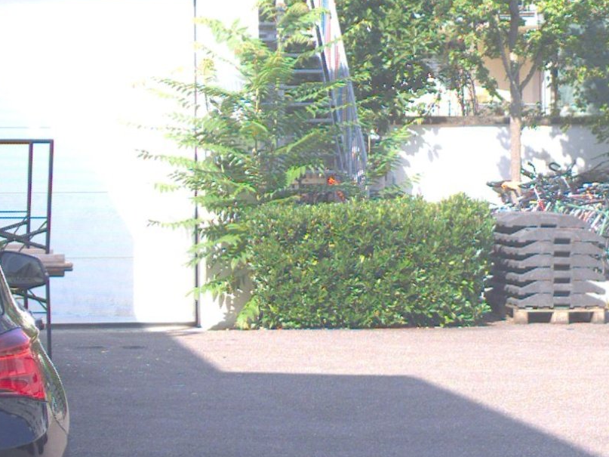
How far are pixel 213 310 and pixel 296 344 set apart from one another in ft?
14.0

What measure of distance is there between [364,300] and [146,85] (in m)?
3.68

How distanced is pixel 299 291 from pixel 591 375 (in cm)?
466

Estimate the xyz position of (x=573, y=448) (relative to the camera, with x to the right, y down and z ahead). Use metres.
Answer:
(1.39, 1.12, 13.33)

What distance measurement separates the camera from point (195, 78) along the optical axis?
2437 cm

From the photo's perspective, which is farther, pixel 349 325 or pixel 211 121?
pixel 211 121

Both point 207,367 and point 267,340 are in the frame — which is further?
point 267,340

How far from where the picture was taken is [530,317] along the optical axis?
23.1 metres

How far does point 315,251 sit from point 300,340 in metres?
1.48

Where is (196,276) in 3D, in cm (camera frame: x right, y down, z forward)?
(-102, 45, 2449)

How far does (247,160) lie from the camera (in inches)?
932

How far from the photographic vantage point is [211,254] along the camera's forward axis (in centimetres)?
2449

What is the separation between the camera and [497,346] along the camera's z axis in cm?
2031

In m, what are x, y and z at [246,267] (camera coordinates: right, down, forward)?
(-0.54, 0.36, 23.82)

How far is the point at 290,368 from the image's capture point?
18.0 meters

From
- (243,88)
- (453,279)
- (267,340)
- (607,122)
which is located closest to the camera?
(267,340)

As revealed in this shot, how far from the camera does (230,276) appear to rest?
78.2 ft

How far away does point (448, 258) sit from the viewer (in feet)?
72.1

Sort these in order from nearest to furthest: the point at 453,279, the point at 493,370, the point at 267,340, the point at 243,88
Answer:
1. the point at 493,370
2. the point at 267,340
3. the point at 453,279
4. the point at 243,88

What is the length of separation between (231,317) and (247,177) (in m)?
1.36

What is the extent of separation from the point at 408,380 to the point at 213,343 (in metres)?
3.48

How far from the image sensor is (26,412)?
7.70 m

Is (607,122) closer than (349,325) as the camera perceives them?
No
